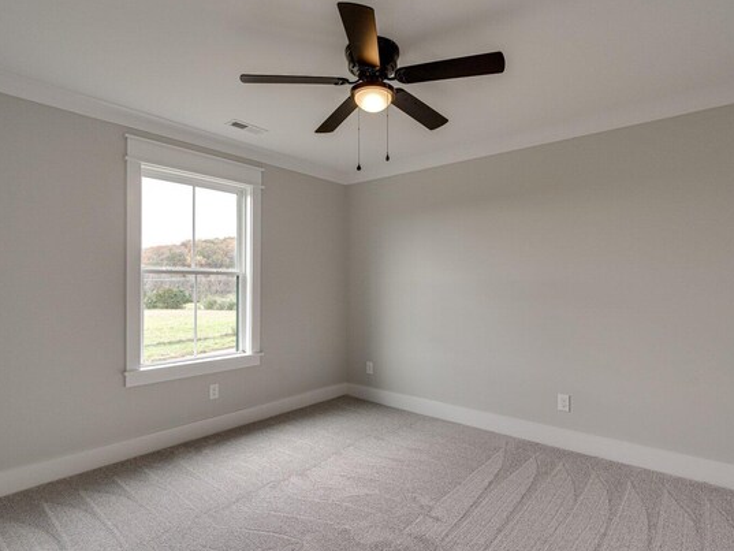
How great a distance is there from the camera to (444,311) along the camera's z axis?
379 cm

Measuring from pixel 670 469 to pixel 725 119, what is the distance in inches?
91.1

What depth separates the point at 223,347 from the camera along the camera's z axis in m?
3.68

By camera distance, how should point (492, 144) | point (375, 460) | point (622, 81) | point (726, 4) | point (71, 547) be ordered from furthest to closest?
point (492, 144), point (375, 460), point (622, 81), point (71, 547), point (726, 4)

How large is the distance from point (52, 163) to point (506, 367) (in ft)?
11.9

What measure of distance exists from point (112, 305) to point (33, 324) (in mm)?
440

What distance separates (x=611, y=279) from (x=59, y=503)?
383 centimetres

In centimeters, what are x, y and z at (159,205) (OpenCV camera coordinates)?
(-163, -55, 325)

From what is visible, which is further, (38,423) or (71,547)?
(38,423)

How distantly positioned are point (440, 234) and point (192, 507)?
286cm

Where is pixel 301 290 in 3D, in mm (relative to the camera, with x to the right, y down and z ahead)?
(-671, 158, 4182)

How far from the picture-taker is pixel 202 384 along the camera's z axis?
11.3ft

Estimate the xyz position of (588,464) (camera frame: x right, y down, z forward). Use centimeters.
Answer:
(158, 134, 275)

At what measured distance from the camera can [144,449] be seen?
3.06 m

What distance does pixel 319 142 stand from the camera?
360cm

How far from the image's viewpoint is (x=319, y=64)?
7.63 feet

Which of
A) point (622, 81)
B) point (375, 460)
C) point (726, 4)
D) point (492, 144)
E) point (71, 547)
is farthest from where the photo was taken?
point (492, 144)

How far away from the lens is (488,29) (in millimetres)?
1955

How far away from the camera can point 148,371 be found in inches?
122

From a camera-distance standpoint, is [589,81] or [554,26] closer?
[554,26]

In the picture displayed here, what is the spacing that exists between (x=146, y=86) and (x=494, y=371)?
334 cm

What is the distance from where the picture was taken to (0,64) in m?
2.42

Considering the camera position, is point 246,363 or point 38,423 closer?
point 38,423
